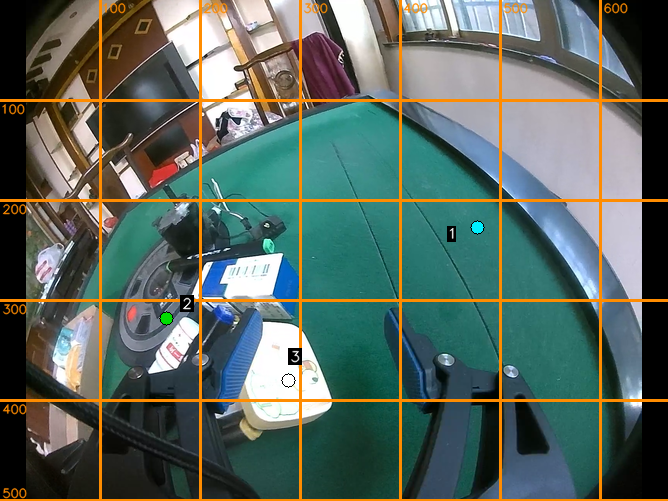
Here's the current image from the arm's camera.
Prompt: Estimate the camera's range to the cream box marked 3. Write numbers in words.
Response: Four inches

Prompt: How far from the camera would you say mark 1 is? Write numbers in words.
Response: Six inches

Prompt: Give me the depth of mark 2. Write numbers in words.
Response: Eight inches

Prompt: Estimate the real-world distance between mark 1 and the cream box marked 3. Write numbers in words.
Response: Seven inches

